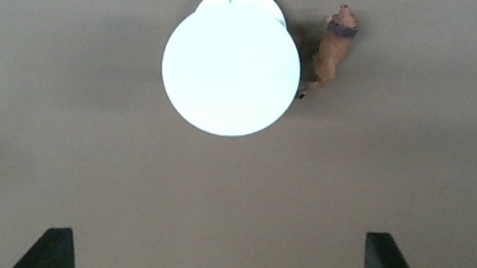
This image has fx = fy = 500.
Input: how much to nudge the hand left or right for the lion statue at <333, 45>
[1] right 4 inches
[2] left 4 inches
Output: 1
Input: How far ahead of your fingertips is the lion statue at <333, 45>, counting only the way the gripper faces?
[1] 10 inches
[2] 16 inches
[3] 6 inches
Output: 2
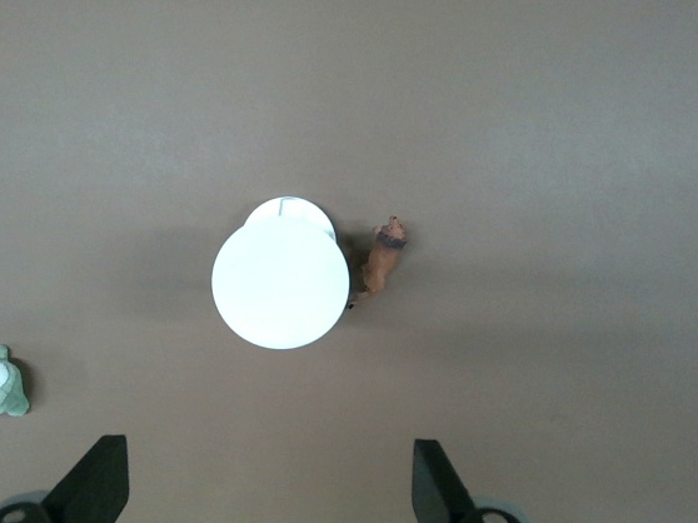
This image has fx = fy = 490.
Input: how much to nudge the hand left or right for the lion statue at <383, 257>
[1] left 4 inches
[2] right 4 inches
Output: 2
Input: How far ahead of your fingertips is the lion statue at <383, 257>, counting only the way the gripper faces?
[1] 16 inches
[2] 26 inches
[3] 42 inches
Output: 1
